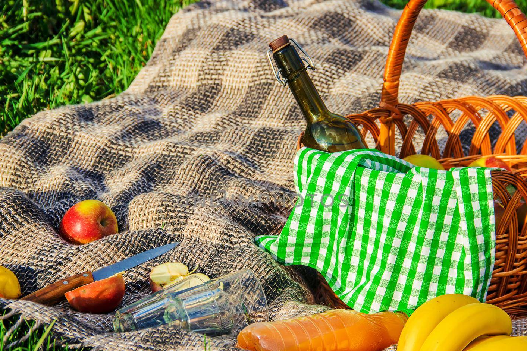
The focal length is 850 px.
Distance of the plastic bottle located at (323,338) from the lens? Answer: 0.977m from the camera.
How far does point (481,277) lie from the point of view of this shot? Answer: It's roughly 1.036m from the lens.
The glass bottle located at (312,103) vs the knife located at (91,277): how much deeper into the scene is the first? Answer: Roughly 0.159m.
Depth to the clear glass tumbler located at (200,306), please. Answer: 1.021m or so.
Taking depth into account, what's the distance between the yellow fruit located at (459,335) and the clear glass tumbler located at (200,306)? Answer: The distance is about 0.308m.
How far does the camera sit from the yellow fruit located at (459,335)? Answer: Around 0.902m.
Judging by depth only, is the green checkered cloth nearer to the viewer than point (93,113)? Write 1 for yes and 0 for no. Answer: 1
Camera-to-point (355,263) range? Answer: It's about 1.101m away.
